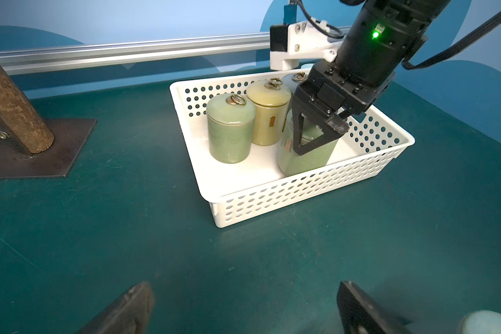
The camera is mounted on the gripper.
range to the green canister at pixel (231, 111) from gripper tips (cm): 23.9
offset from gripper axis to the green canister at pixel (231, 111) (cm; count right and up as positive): -2.2, 3.8
